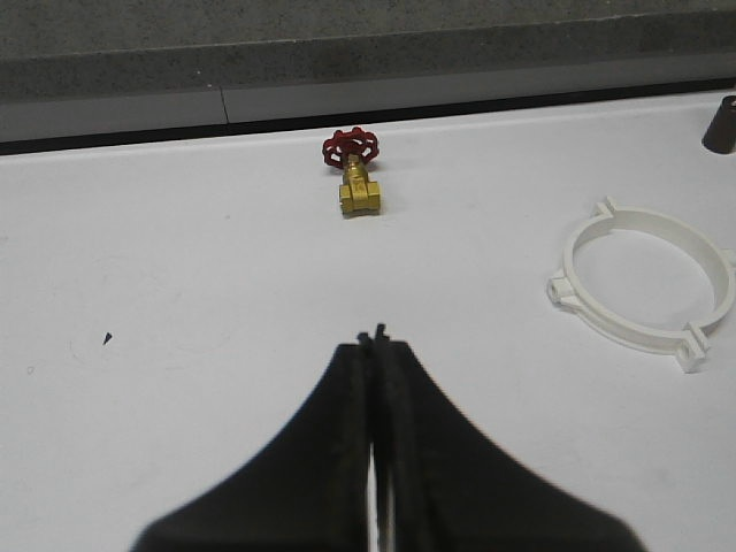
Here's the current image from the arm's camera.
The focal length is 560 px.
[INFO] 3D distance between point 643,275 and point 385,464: 41 cm
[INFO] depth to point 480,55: 53 cm
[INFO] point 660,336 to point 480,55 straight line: 30 cm
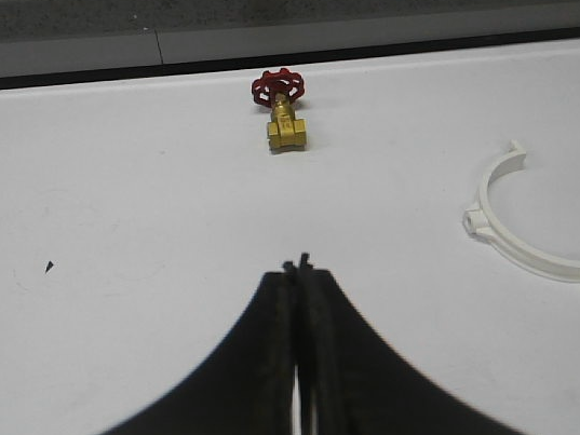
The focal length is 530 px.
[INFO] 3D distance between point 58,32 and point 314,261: 33 cm
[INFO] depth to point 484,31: 58 cm
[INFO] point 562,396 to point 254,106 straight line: 36 cm
